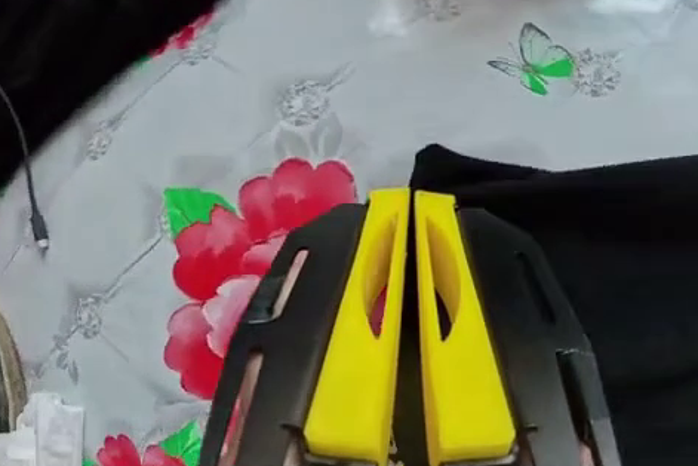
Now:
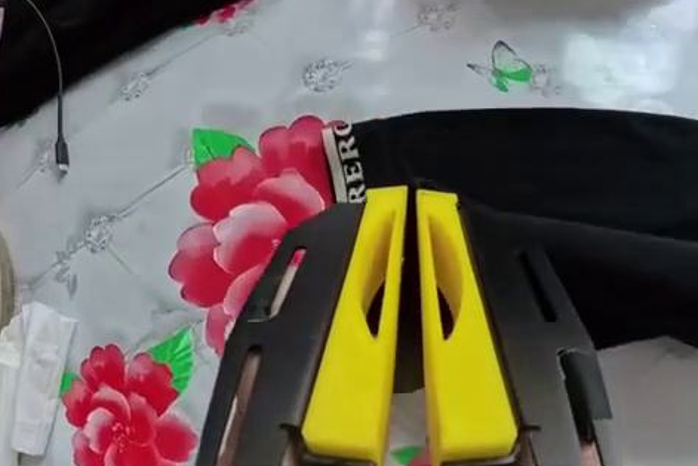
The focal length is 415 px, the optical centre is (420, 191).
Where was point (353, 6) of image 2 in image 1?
[333, 3]
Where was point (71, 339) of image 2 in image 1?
[83, 428]
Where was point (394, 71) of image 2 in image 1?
[396, 85]
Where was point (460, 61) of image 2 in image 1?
[479, 59]
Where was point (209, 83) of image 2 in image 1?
[175, 129]
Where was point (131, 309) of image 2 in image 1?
[134, 399]
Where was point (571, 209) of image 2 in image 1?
[639, 249]
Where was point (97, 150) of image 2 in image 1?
[72, 223]
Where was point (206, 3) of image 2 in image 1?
[162, 28]
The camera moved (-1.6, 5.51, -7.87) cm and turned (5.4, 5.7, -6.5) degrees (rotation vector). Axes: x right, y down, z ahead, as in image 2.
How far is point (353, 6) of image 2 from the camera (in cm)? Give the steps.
In image 1: (333, 3)
Lens distortion: too large to triangulate
Estimated depth ≈ 37.5 cm
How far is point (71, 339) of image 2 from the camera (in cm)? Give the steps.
In image 1: (83, 428)
Lens distortion: too large to triangulate
Estimated depth ≈ 27.6 cm
